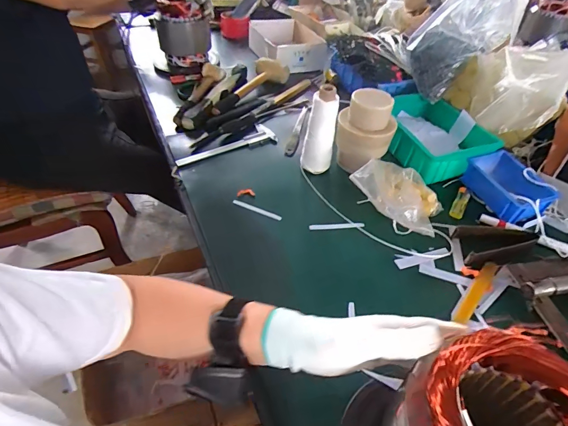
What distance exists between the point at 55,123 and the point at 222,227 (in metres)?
0.629

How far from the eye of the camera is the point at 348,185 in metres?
0.719

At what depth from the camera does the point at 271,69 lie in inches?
39.43

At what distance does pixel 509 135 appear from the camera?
739 millimetres

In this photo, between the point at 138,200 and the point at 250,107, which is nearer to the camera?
the point at 250,107

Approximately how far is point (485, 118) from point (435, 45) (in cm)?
19.5

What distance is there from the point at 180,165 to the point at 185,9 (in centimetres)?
46.1

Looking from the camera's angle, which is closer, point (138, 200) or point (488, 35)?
point (488, 35)

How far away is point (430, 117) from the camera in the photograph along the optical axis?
34.14 inches

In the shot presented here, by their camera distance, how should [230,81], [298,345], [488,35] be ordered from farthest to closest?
[230,81] → [488,35] → [298,345]

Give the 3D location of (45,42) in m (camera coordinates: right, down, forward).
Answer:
(-0.597, -0.428, 0.892)

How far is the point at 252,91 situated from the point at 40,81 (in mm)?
591

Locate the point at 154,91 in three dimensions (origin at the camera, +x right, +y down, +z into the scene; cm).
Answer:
(-35.8, -33.6, 98.8)

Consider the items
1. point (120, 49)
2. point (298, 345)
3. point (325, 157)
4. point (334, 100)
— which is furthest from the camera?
point (120, 49)

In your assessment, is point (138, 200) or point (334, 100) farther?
point (138, 200)

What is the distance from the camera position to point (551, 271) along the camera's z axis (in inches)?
21.49

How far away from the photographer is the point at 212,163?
2.415ft

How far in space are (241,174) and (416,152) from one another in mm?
361

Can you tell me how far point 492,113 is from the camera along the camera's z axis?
2.483ft

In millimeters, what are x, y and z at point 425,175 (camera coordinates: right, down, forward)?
(283, -75, 710)

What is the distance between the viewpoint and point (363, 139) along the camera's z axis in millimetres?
677

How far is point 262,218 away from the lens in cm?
64.7

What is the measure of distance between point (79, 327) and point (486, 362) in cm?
36.4
